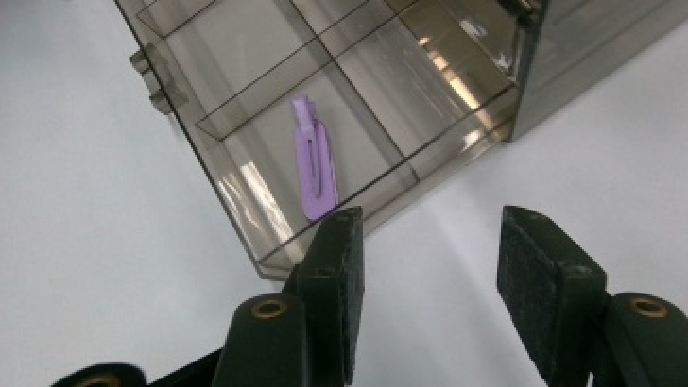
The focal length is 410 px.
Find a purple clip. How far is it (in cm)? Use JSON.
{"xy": [314, 168], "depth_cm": 17.2}
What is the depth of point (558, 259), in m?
0.074
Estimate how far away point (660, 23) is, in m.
0.149
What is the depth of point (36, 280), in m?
0.187
